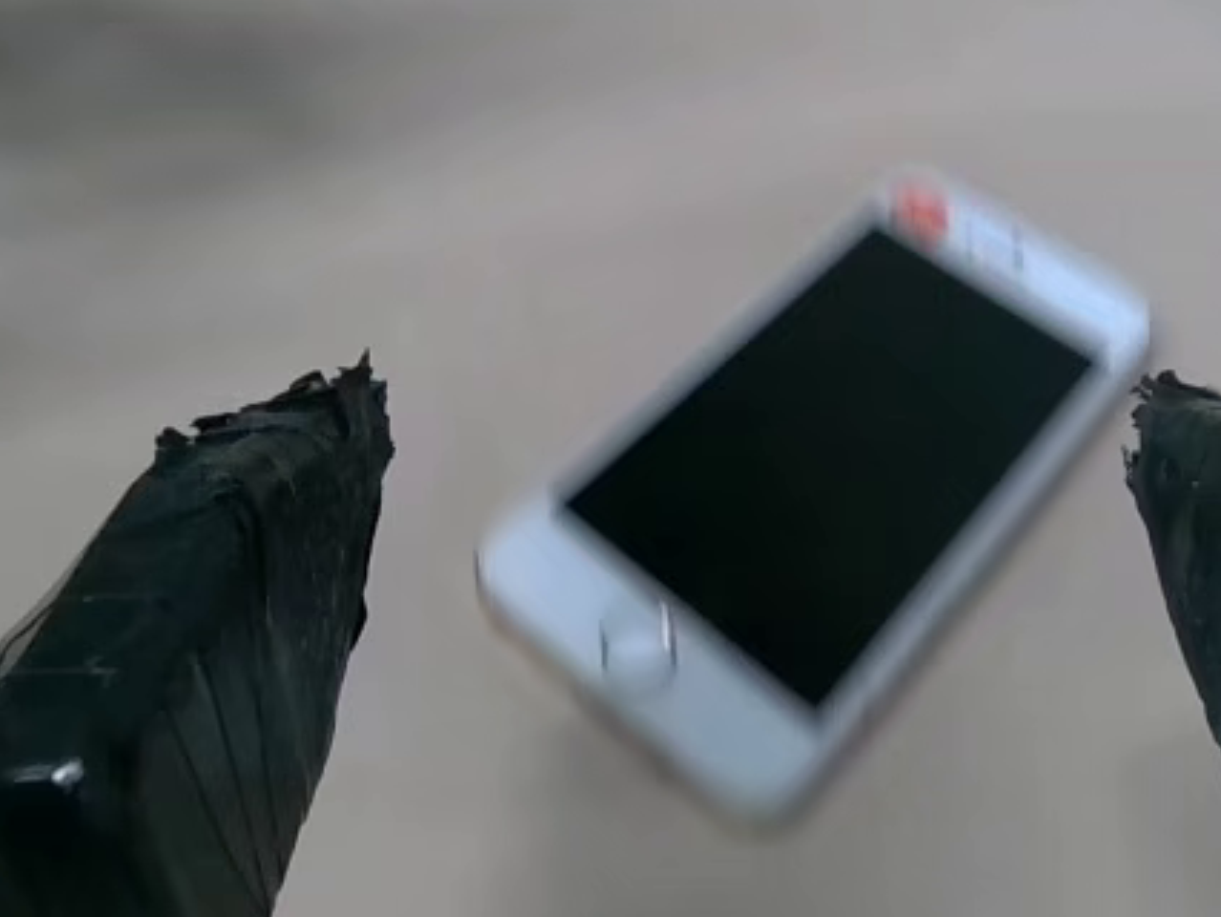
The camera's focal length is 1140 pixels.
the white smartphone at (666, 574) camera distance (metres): 0.157
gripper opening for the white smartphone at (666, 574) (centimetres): 5.4
